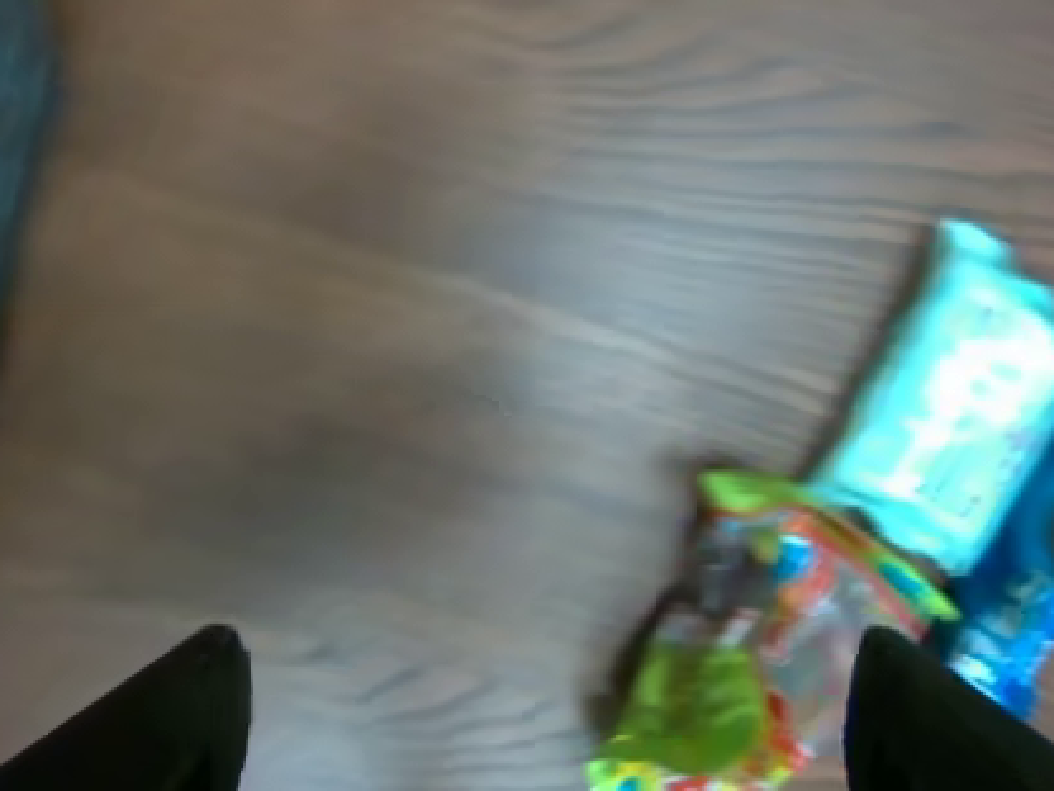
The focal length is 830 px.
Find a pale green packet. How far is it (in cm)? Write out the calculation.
Position in the image: (966, 396)
Edges: (883, 358), (1048, 443)
Apparent size = √((1048 - 883)² + (443 - 358)²) = 186 px
Physical size ≈ 7.1 cm
Depth = focal length × physical size / apparent size = 830 × 7.1 / 186 = 31.7 cm
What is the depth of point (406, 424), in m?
0.338
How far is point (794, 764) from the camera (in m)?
0.293
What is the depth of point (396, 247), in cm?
33.1
